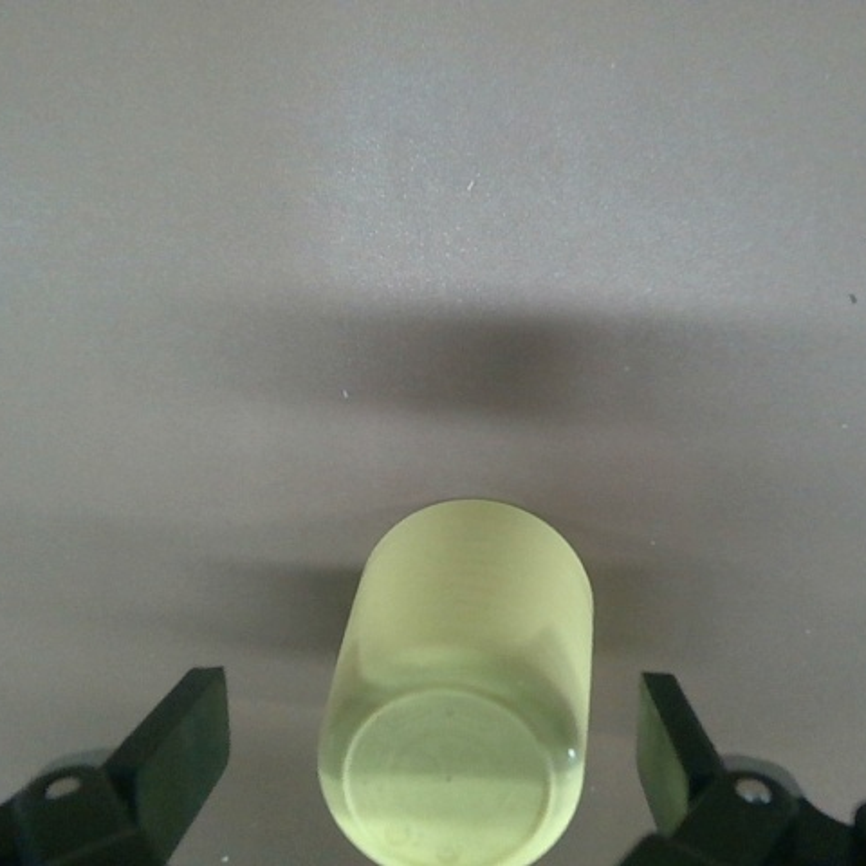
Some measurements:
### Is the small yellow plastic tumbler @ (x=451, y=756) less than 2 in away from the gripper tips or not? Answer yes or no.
Yes

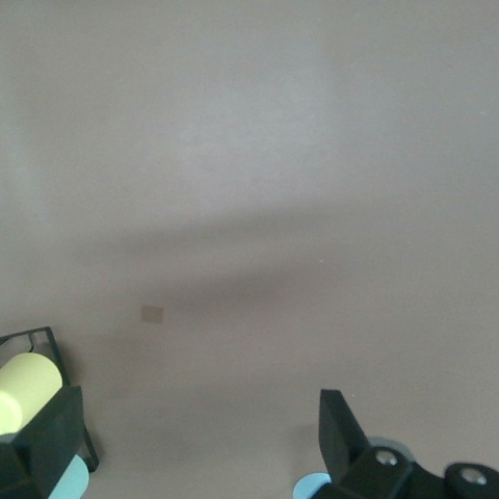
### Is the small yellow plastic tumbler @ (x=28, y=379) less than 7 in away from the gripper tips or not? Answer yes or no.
No

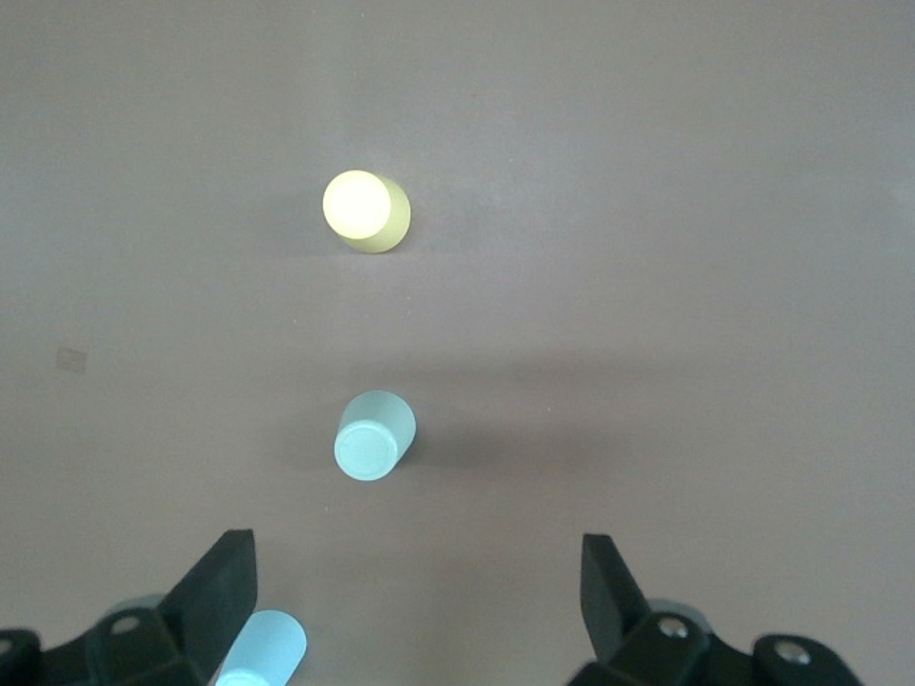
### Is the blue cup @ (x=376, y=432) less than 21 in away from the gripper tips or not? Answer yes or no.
Yes

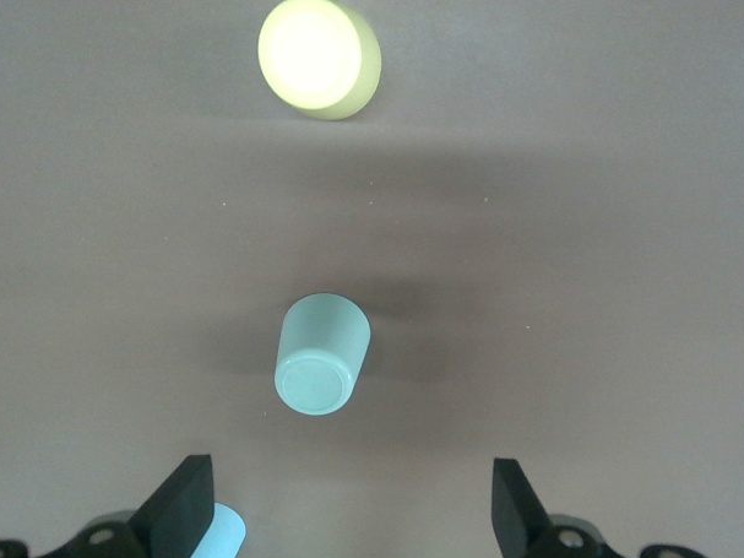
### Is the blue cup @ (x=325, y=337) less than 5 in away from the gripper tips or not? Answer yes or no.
No

